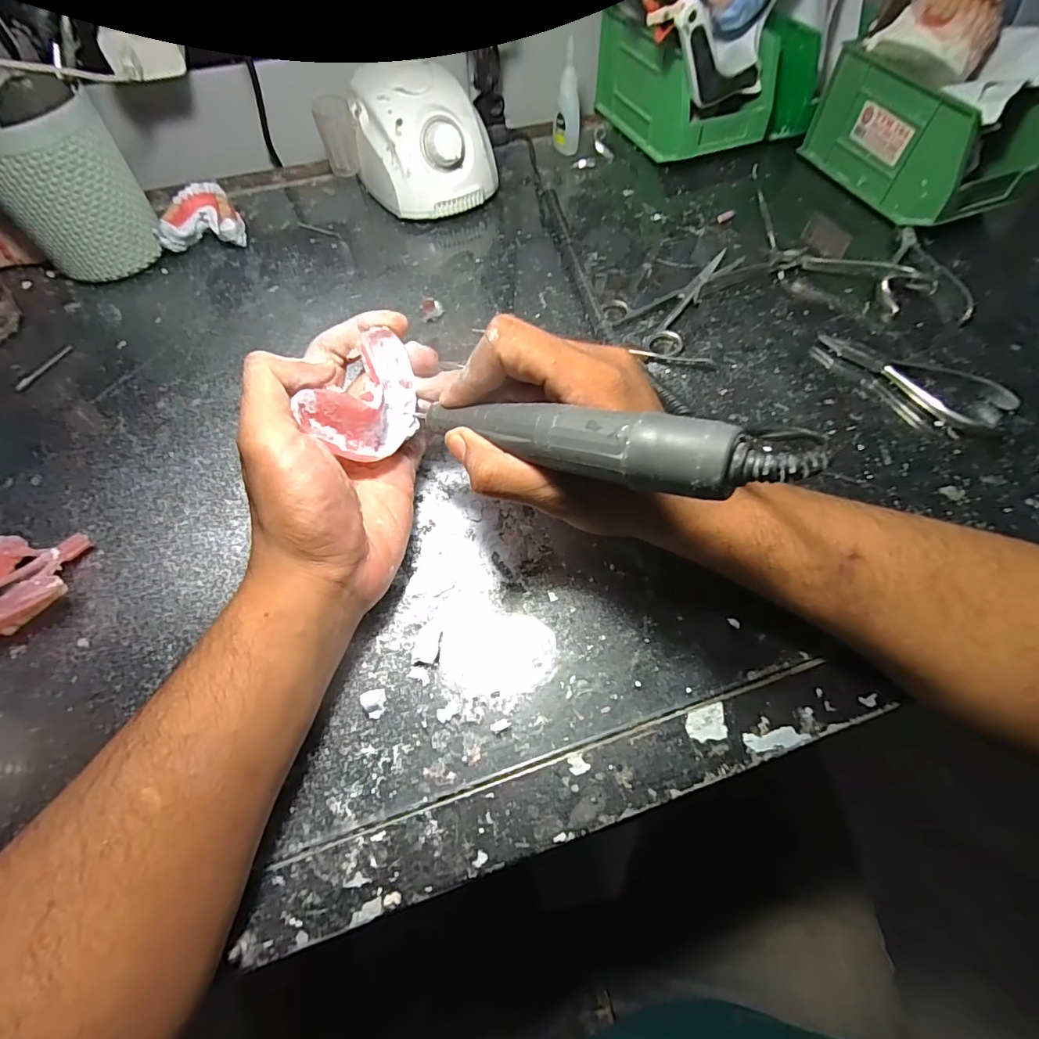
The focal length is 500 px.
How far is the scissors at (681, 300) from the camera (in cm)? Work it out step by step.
Edges: (615, 322), (727, 253)
Actual size across the line of sight ≈ 10.4 cm
Apparent size = √((727 - 615)² + (322 - 253)²) = 132 px
Distance from the camera = focal length · actual size / apparent size = 500 · 10.4 / 132 = 39.4 cm
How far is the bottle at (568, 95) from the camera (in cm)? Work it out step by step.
Edges: (569, 36), (569, 156)
Actual size across the line of sight ≈ 11.6 cm
Apparent size = 156 - 36 = 120 px
Distance from the camera = focal length · actual size / apparent size = 500 · 11.6 / 120 = 48.3 cm
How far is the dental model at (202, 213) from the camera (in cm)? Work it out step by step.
Edges: (157, 225), (246, 225)
Actual size across the line of sight ≈ 7.6 cm
Apparent size = 246 - 157 = 89 px
Distance from the camera = focal length · actual size / apparent size = 500 · 7.6 / 89 = 42.7 cm
